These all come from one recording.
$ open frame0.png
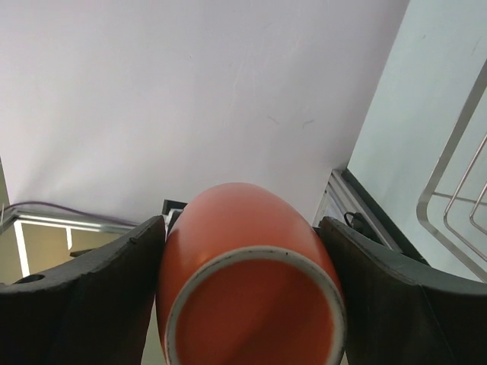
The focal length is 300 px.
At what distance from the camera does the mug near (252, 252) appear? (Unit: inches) about 3.6 inches
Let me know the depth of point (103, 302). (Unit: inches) about 3.0 inches
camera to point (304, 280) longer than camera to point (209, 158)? no
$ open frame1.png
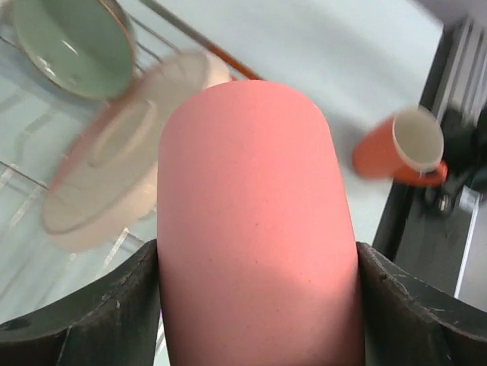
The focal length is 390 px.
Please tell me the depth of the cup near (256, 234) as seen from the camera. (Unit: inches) about 4.4 inches
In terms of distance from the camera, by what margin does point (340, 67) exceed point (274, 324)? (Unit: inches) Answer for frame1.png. about 19.5 inches
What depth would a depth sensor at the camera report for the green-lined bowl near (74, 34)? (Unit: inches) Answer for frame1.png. about 14.1 inches
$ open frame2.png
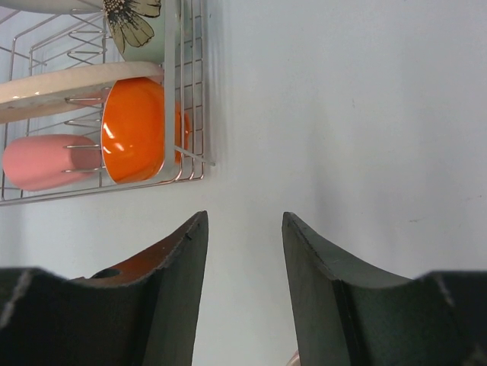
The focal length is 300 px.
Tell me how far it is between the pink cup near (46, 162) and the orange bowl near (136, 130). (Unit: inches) about 8.0 inches
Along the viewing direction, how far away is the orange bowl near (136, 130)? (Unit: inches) about 9.5 inches
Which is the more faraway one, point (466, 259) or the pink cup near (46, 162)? the pink cup near (46, 162)
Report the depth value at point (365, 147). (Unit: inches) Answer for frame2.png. about 11.1 inches
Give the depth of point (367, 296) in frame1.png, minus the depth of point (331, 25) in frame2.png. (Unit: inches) -7.2 inches
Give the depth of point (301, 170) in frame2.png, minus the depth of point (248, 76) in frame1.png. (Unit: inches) -8.8 inches
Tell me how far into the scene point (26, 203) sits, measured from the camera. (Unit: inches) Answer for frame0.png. about 35.3 inches
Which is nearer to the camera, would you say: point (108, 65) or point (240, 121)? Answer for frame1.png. point (240, 121)
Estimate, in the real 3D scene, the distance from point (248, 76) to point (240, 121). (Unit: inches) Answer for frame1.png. about 16.3 inches
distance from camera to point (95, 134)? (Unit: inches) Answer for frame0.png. about 31.4 inches
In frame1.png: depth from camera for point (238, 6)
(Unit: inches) about 21.9 inches
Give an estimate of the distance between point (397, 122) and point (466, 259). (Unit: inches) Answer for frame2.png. about 5.1 inches
